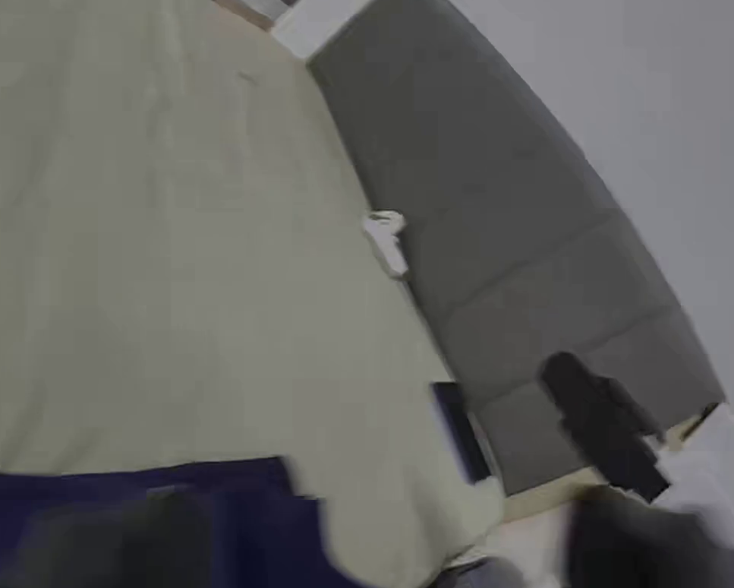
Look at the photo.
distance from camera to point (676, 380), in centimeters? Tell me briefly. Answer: The estimated depth of point (676, 380) from the camera is 51.3 cm.
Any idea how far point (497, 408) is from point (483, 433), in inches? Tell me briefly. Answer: The segment joining point (497, 408) and point (483, 433) has a length of 1.9 in.
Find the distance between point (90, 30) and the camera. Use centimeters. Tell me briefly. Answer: In this image, the depth of point (90, 30) is roughly 43.6 cm.
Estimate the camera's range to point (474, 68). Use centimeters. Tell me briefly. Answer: Seen from the camera, point (474, 68) lies at a depth of 76.6 cm.
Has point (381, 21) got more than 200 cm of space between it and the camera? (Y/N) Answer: N
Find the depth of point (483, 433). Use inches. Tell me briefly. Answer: The estimated depth of point (483, 433) from the camera is 26.3 in.
